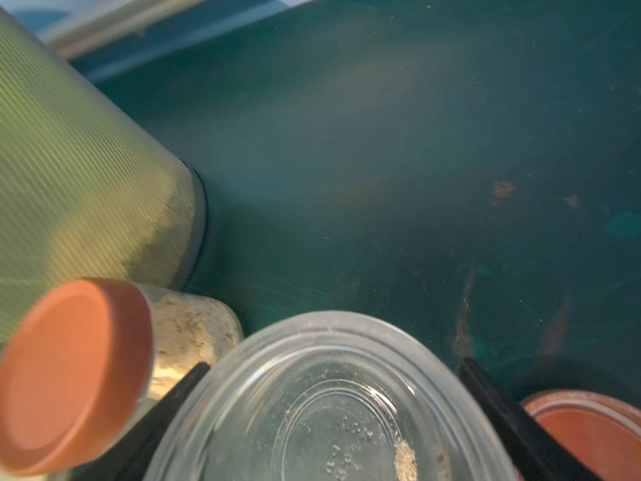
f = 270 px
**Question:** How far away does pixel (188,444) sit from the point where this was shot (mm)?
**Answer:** The depth is 81 mm.

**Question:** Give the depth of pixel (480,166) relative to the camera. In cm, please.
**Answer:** Depth: 20.6 cm.

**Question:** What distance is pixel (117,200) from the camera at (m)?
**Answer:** Somewhere near 0.199 m.

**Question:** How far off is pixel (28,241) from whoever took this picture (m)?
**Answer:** The camera is 0.158 m from pixel (28,241).

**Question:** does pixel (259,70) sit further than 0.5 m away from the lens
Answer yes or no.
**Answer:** No

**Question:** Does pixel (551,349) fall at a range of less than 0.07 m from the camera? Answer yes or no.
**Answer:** No

